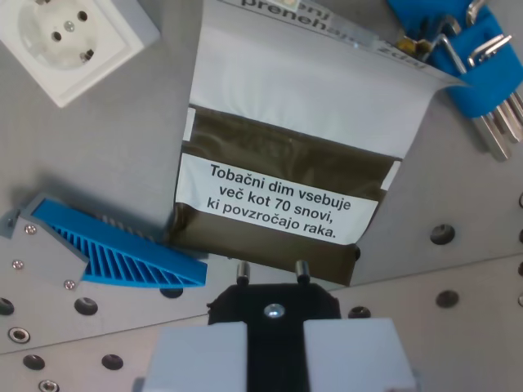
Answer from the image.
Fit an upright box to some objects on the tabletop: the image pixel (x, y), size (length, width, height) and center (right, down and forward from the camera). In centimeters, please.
- blue ribbed plastic part: [116, 256]; [12.0, 3.3, 3.5]; [-10.0, 4.1, 35.3] cm

